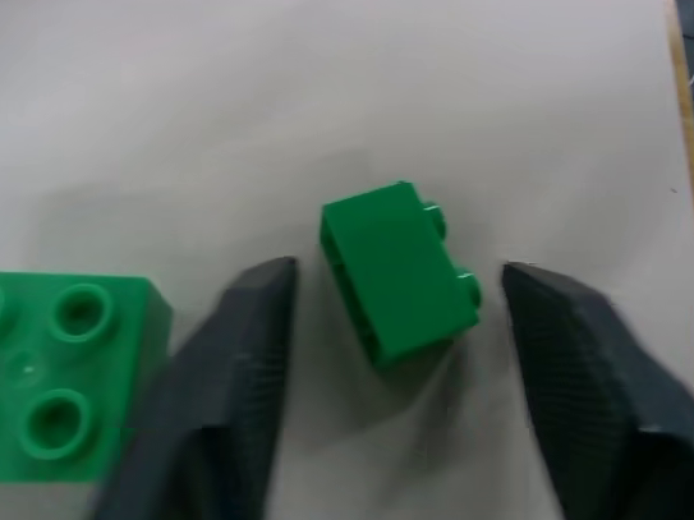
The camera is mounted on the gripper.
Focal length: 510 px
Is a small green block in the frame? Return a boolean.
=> true
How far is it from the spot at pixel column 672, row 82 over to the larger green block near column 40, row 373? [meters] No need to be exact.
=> Somewhere around 0.16 meters.
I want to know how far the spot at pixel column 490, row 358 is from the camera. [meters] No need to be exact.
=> Around 0.10 meters.
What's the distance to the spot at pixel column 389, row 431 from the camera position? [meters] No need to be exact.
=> Its depth is about 0.10 meters.
